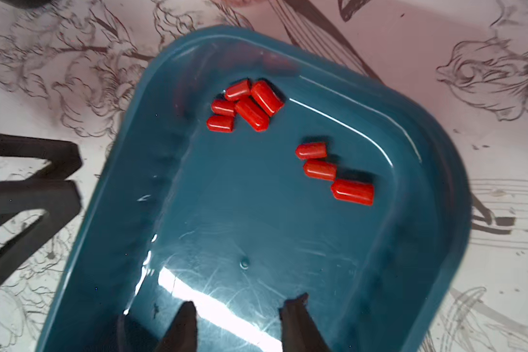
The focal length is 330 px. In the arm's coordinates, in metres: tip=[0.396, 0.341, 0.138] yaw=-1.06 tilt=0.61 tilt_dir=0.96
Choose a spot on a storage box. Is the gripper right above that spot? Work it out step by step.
Storage box: at (237, 223)
Spot straight below the gripper: (294, 235)
Gap right in the image ≈ -0.039 m
Gap up in the image ≈ 0.005 m
Image right, in the arm's axes = (cos(yaw), sin(yaw)) = (cos(-1.06), sin(-1.06)) = (0.489, -0.872)
Image up, in the arm's axes = (-sin(yaw), cos(yaw)) = (0.872, 0.489)
Move = gap right × image right + gap up × image up = -0.039 × (0.489, -0.872) + 0.005 × (0.872, 0.489) = (-0.015, 0.036) m
Target = tip + move = (0.396, 0.341) + (-0.015, 0.036) = (0.381, 0.377) m
Length of the move = √((-0.015)² + 0.036²) = 0.039 m
Lined up (within 0.02 m)? 0.039 ≥ 0.02, so no
